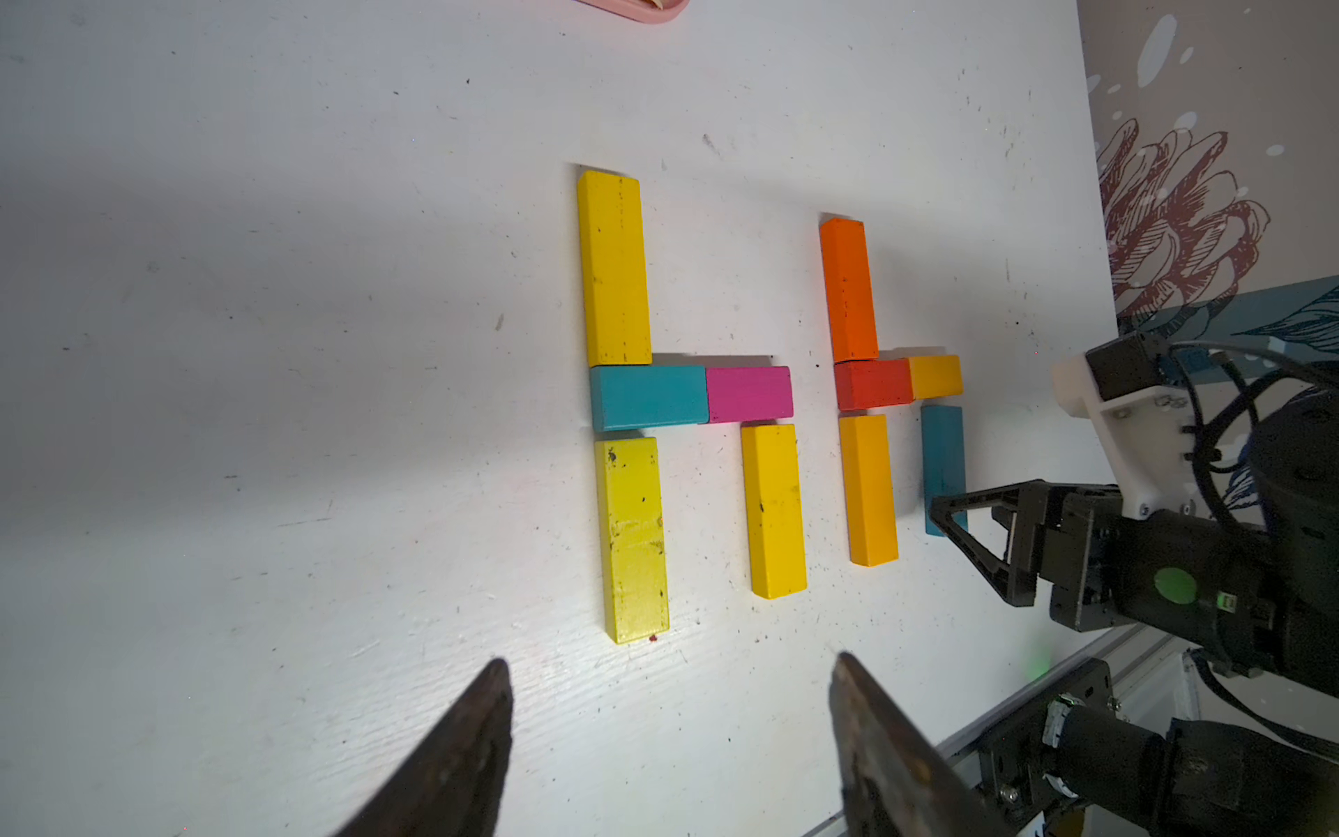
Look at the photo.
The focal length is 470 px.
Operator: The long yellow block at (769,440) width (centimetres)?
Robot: The long yellow block at (769,440): about 3.2 centimetres.
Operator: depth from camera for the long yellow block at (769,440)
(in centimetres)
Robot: About 26.4 centimetres.
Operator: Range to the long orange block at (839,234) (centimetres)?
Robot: Depth: 30.9 centimetres.
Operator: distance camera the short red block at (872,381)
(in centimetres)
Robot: 30.9 centimetres.
